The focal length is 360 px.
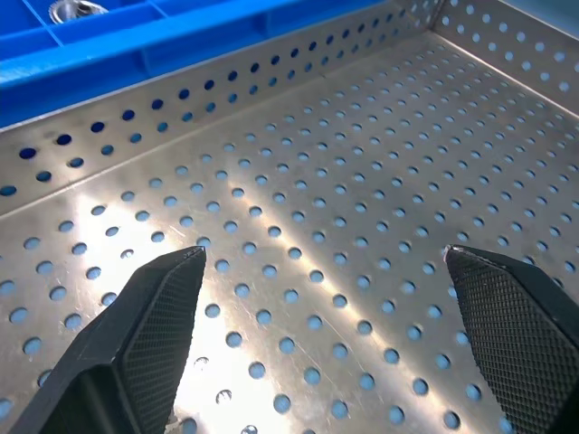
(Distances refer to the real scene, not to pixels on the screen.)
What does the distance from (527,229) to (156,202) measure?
0.207 meters

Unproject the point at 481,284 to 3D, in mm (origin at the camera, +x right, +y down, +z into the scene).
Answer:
(46, 16, 85)

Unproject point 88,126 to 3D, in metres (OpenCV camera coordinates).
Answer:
(-0.094, -0.043, 0.168)

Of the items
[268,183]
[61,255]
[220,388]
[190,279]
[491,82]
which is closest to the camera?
[190,279]

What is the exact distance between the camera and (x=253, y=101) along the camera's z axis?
9.33 inches

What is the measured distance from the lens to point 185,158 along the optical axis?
0.673 feet

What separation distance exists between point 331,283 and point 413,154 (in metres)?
0.111

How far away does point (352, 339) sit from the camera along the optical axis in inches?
6.12

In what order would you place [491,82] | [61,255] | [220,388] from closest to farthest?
1. [220,388]
2. [61,255]
3. [491,82]

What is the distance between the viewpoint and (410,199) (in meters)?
0.207

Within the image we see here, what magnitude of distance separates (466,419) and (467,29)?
12.03 inches

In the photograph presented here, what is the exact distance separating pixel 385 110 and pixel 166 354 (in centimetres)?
23.1

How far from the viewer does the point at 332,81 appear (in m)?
0.266

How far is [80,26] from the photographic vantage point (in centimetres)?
19.7

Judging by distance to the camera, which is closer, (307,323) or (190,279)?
(190,279)

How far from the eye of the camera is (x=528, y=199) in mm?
218

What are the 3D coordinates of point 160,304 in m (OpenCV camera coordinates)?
(-0.025, 0.017, 0.071)

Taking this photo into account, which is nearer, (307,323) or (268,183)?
(307,323)

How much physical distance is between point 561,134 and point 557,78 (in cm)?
4.9

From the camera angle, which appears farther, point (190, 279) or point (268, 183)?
point (268, 183)

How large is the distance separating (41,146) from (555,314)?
0.193 metres

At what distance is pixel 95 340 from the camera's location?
0.060 metres

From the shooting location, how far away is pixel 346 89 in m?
0.262
